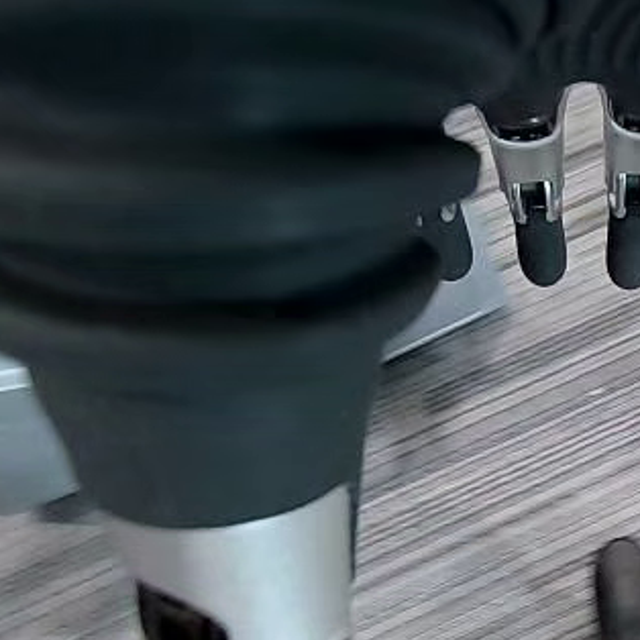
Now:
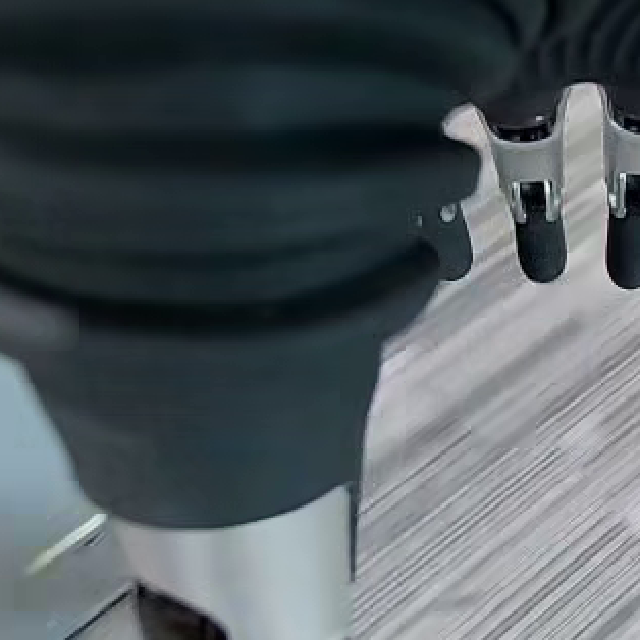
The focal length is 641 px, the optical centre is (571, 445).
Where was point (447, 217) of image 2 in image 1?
on the gripper
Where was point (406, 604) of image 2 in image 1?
[638, 443]
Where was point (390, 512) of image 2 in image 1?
[637, 349]
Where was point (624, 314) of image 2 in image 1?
out of view
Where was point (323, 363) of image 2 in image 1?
on the gripper
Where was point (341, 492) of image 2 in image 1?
on the gripper
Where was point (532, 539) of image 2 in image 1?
out of view
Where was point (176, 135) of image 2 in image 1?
on the gripper
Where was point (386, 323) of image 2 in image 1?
on the gripper
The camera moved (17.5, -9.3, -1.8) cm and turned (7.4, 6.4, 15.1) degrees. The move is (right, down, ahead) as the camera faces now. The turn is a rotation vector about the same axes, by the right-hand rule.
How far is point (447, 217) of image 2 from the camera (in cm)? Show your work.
Match in image 1: it moves with the camera, so can't triangulate
Estimated depth ≈ 14.4 cm
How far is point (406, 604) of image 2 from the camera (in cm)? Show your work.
Match in image 1: (638, 443)
Lens distortion: small
With the camera's turn undone = (638, 443) rotated by (-7.4, -6.4, -15.1) degrees = (575, 517)
Parallax in x = 575 − 406 = 169 px
Pixels from centre = 575 − 571 = 4 px
Depth = (focal length × move right − pixels from centre × move ahead) ÷ parallax = (641 × 17.5 − 4 × (-1.8)) ÷ 169 = (11217.5 − (-7.2)) ÷ 169 = 11224.7 ÷ 169 = 66.4 cm
